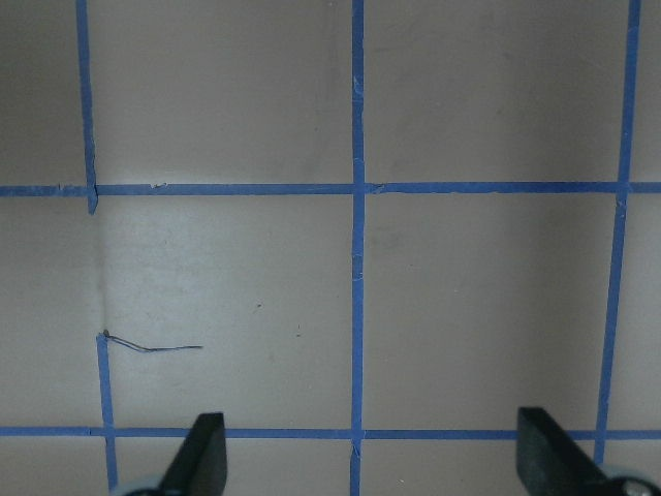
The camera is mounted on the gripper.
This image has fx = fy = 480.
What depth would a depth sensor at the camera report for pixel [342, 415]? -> Estimated at 47.2 centimeters.
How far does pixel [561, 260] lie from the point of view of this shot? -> That's 44.5 centimeters.
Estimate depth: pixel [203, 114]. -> Somewhere near 43.2 centimeters.
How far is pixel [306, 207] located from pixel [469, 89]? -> Approximately 17.8 centimeters.
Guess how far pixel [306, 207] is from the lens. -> I'd say 44.3 centimeters.
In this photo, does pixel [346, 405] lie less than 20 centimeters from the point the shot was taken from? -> No
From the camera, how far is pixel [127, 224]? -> About 44.8 centimeters.
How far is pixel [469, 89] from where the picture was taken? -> Roughly 42.4 centimeters.
